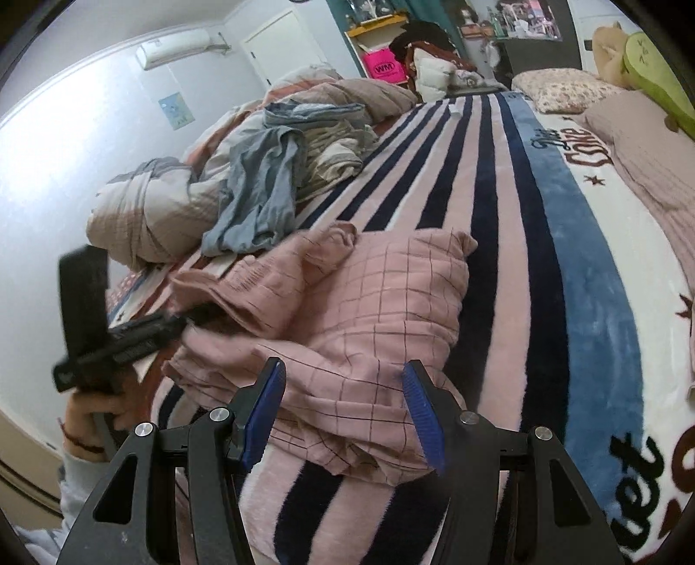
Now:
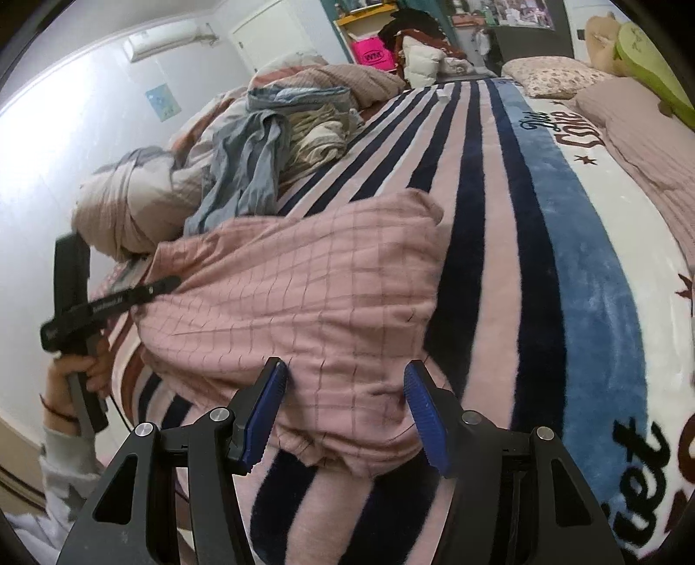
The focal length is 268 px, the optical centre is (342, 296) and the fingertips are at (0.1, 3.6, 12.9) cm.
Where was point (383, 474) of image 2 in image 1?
[405, 483]
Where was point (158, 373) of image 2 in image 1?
[180, 385]
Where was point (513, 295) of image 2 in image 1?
[522, 321]
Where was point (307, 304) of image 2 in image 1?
[332, 323]
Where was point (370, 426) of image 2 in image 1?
[389, 435]
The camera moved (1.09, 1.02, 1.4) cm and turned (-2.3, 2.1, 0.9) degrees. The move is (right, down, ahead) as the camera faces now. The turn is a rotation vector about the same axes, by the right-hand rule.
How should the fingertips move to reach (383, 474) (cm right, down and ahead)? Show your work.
Same point in image 1: (405, 483)
Lens distortion: too large to triangulate
Depth by eye ≈ 11.6 cm
Right of the camera ≈ 2.2 cm
Down from the camera ≈ 9.3 cm
From the fingertips = (right, down, depth) - fingertips = (2.2, 9.3, 11.6) - (0.1, 3.6, 12.9) = (2.1, 5.7, -1.3) cm
Between the fingers? no
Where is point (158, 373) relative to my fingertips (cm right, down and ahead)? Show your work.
Same point in image 1: (180, 385)
Lens distortion: too large to triangulate
Depth by eye ≈ 23.4 cm
Right of the camera ≈ -20.2 cm
Down from the camera ≈ 8.5 cm
From the fingertips = (right, down, depth) - fingertips = (-20.2, 8.5, 23.4) - (0.1, 3.6, 12.9) = (-20.3, 4.9, 10.5) cm
Between the fingers? no
